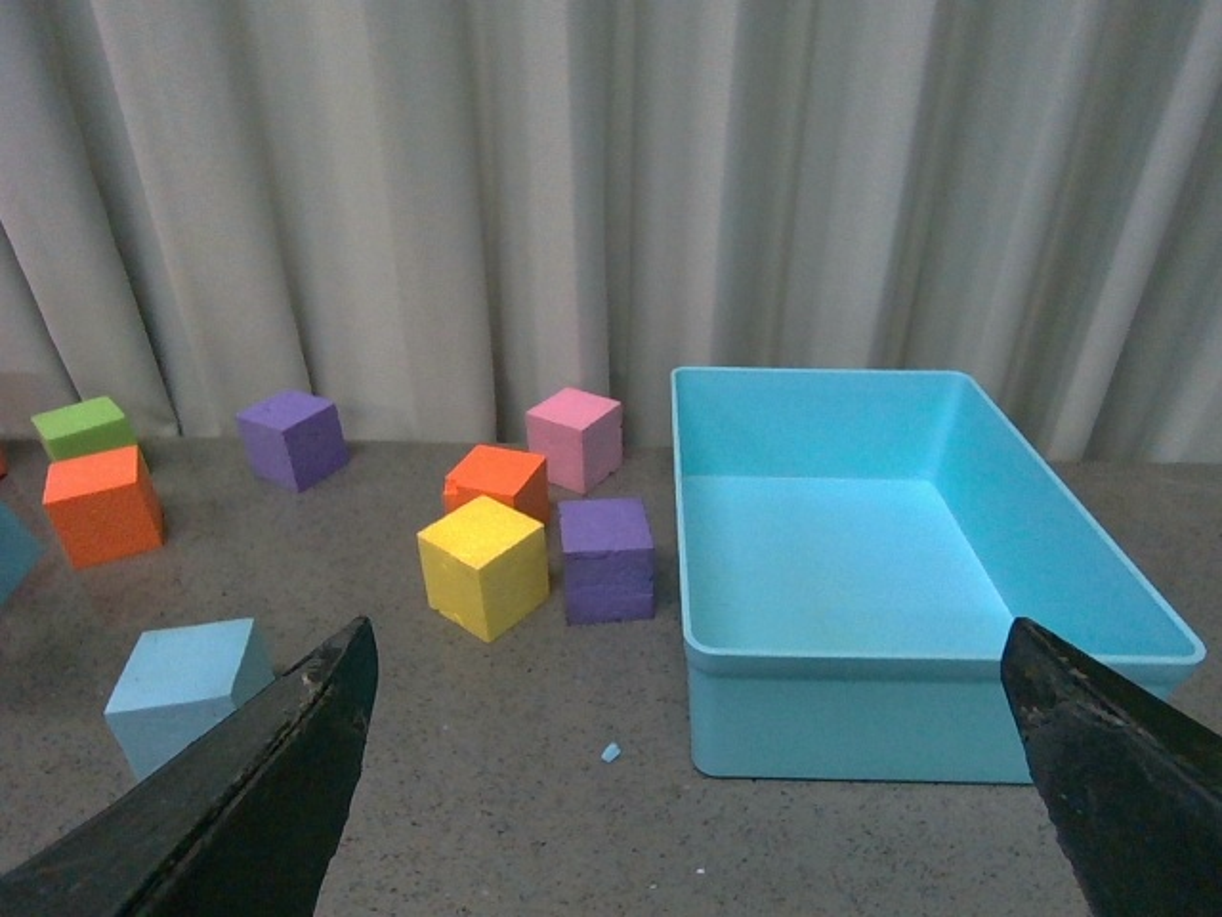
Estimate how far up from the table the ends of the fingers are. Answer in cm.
27.4

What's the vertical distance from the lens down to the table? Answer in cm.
34.3

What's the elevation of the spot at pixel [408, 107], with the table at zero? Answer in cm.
29.5

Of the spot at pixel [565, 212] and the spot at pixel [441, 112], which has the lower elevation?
spot at pixel [565, 212]

